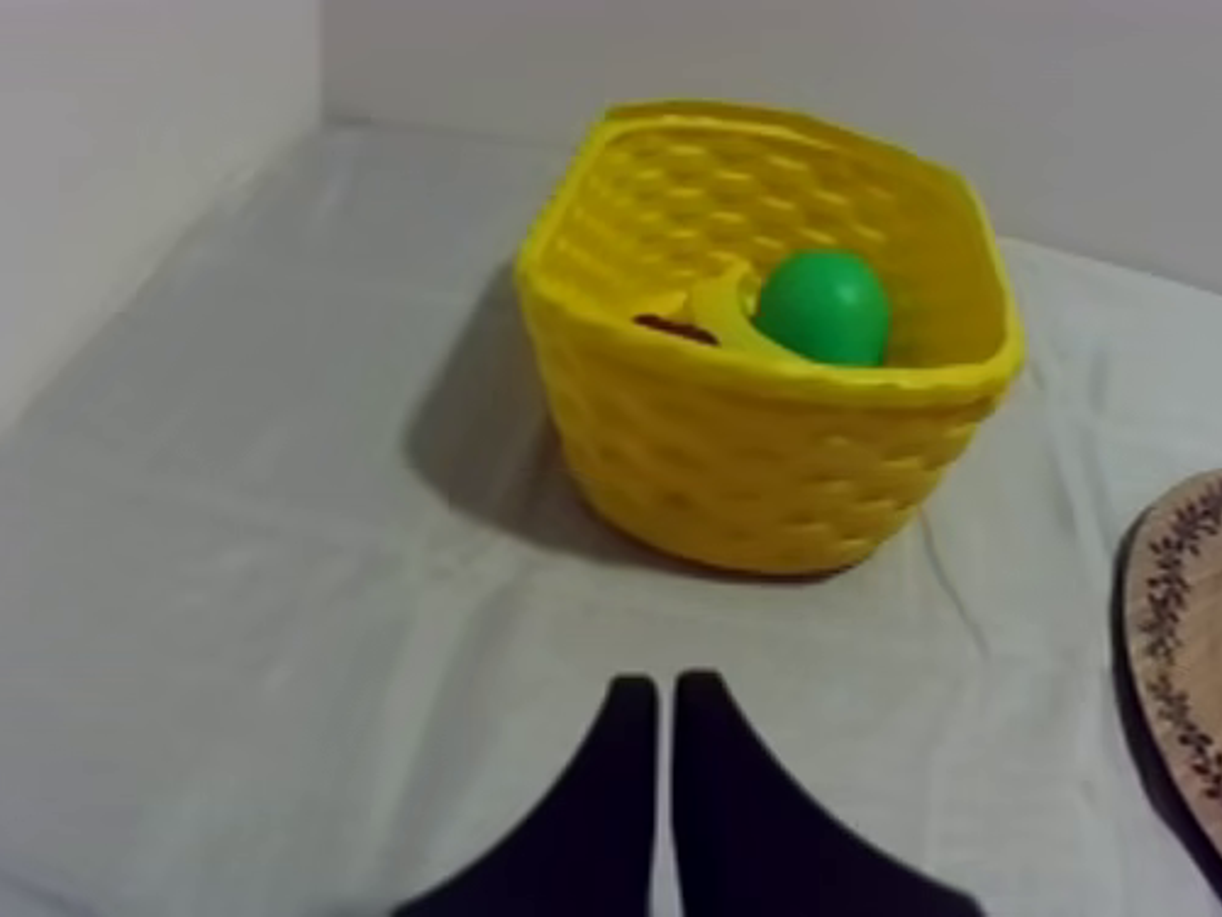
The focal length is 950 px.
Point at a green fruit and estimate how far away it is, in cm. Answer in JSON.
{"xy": [823, 308], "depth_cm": 43.9}
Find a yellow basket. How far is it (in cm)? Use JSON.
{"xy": [764, 452], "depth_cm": 32.2}
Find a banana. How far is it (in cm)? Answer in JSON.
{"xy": [720, 308], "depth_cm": 45.8}
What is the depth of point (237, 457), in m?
0.408
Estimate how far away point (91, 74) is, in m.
0.423
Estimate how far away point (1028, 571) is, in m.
0.392
